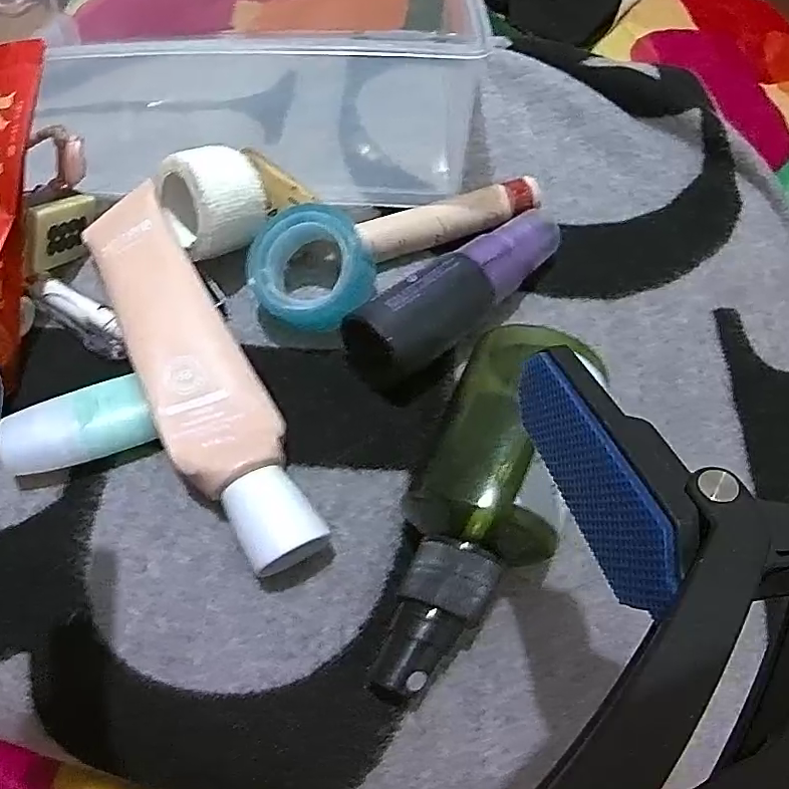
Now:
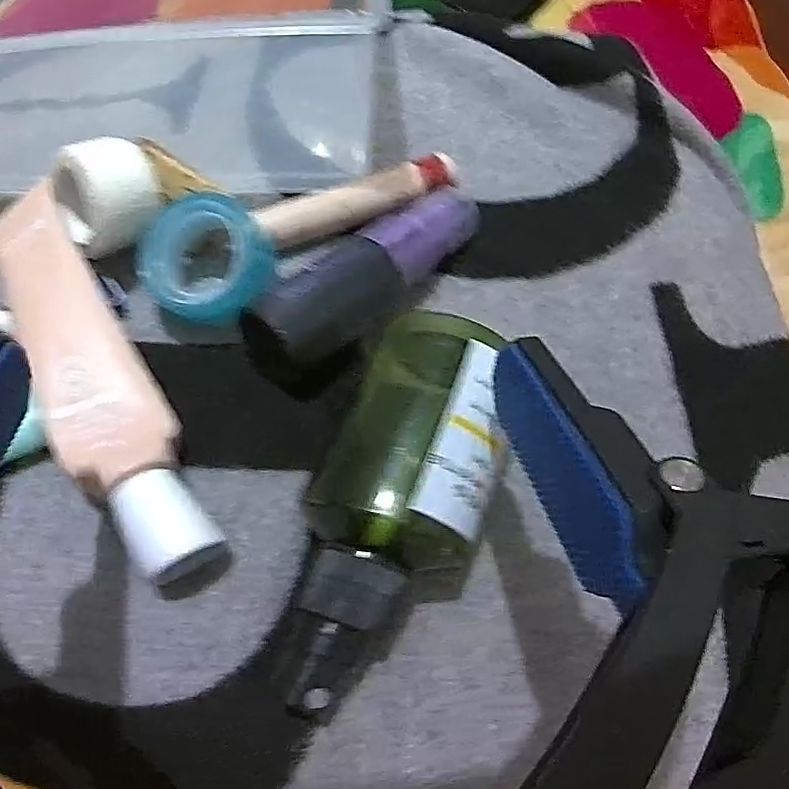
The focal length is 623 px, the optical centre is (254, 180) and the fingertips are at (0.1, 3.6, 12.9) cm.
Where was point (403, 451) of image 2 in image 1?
[503, 452]
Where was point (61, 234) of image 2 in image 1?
[167, 236]
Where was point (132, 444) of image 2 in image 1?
[242, 441]
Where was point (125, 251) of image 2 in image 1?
[230, 256]
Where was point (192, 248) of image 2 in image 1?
[293, 257]
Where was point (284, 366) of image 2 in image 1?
[385, 373]
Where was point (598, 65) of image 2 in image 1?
[670, 98]
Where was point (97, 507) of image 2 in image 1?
[207, 501]
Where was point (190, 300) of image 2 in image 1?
[295, 306]
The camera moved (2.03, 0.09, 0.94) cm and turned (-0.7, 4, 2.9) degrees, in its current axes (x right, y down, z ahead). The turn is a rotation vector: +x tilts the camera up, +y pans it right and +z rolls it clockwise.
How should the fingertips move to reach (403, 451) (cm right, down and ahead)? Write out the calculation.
Same point in image 1: (503, 452)
Lens distortion: too large to triangulate
Depth by eye ≈ 11.5 cm
Right of the camera ≈ 3.0 cm
Down from the camera ≈ 5.5 cm
Offset = (right, down, depth) - fingertips = (3.0, 5.5, 11.5) - (0.1, 3.6, 12.9) = (2.9, 1.9, -1.4) cm
Between the fingers? maybe
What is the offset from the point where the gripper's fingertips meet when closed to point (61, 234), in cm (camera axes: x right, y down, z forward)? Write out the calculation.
Same point in image 1: (167, 236)
Lens distortion: too large to triangulate
Depth by eye ≈ 19.6 cm
Right of the camera ≈ -6.3 cm
Down from the camera ≈ 1.8 cm
Offset = (right, down, depth) - fingertips = (-6.3, 1.8, 19.6) - (0.1, 3.6, 12.9) = (-6.4, -1.8, 6.7) cm
Between the fingers? no
